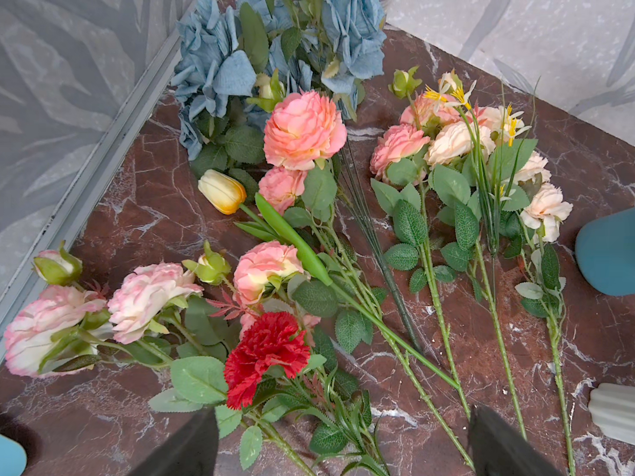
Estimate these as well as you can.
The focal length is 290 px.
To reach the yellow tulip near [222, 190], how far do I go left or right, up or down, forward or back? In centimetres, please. left 11.6 cm, then up 1.6 cm, then forward 21.6 cm
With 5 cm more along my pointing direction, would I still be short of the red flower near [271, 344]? yep
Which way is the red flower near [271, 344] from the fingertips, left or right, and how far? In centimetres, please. left 5.1 cm
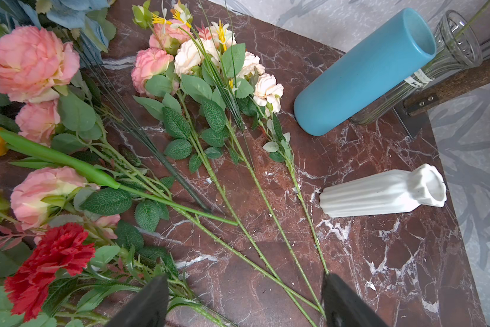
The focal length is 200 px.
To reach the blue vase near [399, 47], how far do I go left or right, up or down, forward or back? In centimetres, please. right 19.8 cm, then up 10.6 cm, then forward 23.2 cm
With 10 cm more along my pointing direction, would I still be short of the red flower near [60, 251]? nope
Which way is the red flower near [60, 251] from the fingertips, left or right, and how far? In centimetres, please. left 15.8 cm
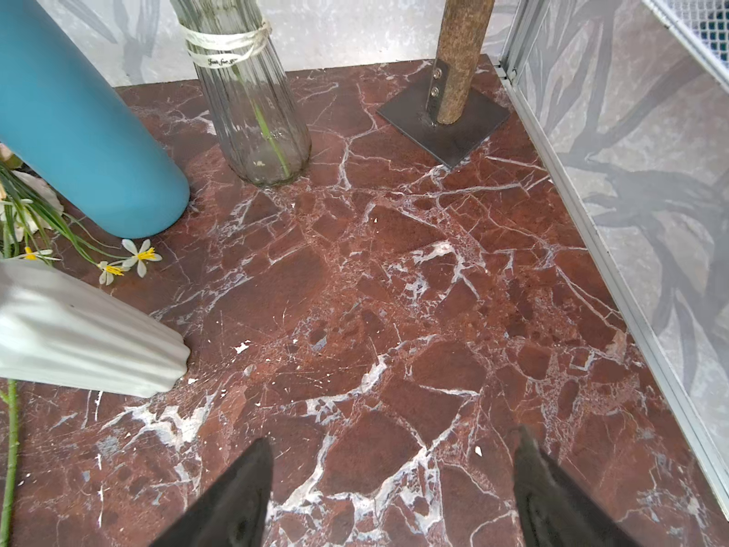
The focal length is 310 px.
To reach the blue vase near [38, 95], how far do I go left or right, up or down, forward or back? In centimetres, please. left 25.1 cm, then up 9.7 cm, then forward 18.2 cm
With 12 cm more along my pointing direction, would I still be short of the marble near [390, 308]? yep
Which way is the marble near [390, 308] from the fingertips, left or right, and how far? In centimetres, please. left 0.3 cm
